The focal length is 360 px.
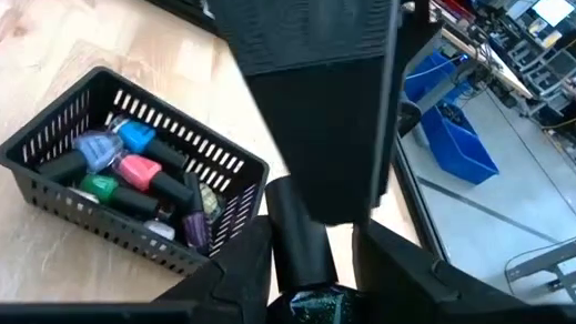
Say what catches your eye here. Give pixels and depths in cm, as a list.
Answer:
- small black slotted plastic basket (51, 186): 19.3 cm

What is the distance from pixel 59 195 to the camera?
0.201m

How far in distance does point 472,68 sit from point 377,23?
10.125 ft

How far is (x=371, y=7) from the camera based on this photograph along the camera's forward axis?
0.061 metres

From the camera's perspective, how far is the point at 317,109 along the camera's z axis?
67mm

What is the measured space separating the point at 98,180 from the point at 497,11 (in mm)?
4403

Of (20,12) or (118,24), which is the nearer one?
(20,12)

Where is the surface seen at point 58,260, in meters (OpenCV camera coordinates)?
(-0.144, 0.061, 0.215)

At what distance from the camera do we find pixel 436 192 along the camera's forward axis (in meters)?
2.634

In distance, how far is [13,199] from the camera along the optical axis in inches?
8.72

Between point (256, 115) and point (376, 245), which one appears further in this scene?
point (256, 115)

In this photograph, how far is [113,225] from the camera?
0.711 feet

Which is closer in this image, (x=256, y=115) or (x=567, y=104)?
(x=256, y=115)

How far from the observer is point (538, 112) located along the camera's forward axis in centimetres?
531.3

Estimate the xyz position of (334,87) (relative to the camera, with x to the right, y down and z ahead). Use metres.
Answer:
(0.008, -0.013, 0.065)

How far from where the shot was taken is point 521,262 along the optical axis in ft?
8.599

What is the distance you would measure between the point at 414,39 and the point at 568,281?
3.148m

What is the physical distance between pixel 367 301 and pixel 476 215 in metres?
3.056
